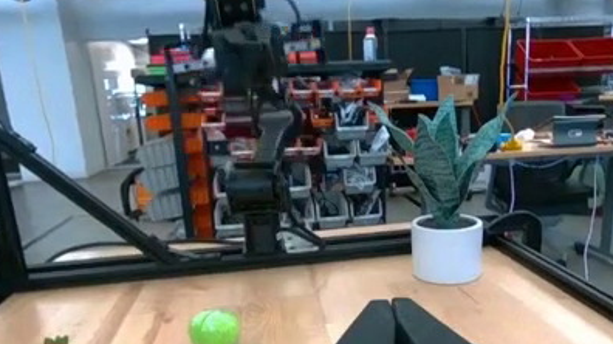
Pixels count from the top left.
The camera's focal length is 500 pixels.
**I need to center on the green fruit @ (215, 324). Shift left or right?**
left

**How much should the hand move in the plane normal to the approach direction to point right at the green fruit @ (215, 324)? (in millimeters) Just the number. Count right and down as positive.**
(-137, 206)

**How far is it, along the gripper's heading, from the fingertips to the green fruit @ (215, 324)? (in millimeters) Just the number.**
341

